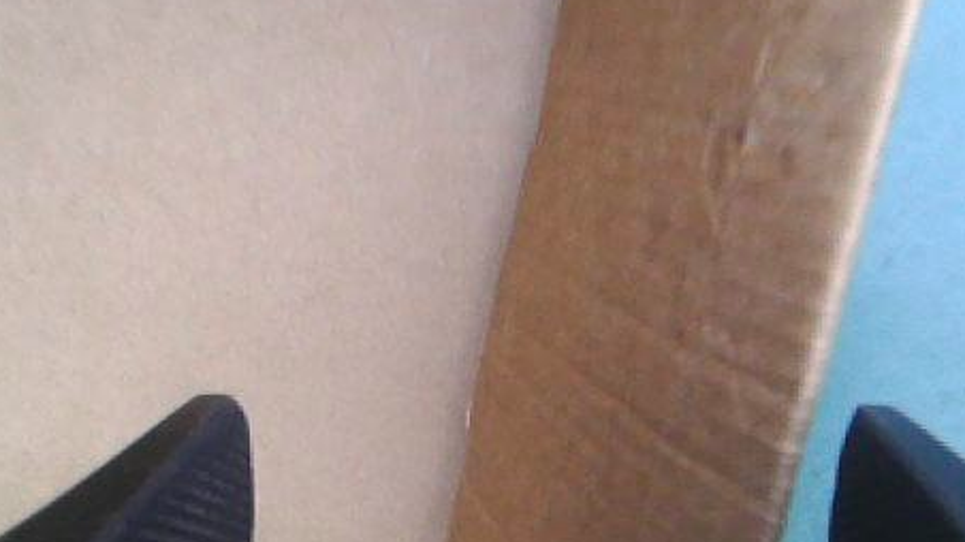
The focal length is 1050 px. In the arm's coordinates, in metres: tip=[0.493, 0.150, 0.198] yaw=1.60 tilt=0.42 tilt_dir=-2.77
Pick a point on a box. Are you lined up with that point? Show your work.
Box: pixel (199, 65)
Spot straight below the gripper: (609, 359)
Offset right in the picture ≈ -0.093 m
Offset up in the picture ≈ 0.064 m
Picture right, in the arm's axes = (cos(yaw), sin(yaw)) = (cos(1.60), sin(1.60)) = (-0.029, 1.000)
Picture up, in the arm's axes = (-sin(yaw), cos(yaw)) = (-1.000, -0.029)
Move = offset right × picture right + offset up × picture up = -0.093 × (-0.029, 1.000) + 0.064 × (-1.000, -0.029) = (-0.061, -0.095) m
Goal = tip + move = (0.493, 0.150) + (-0.061, -0.095) = (0.432, 0.055) m
Length of the move = √((-0.061)² + (-0.095)²) = 0.113 m
Lined up (within 0.02 m)? 0.113 ≥ 0.02, so no
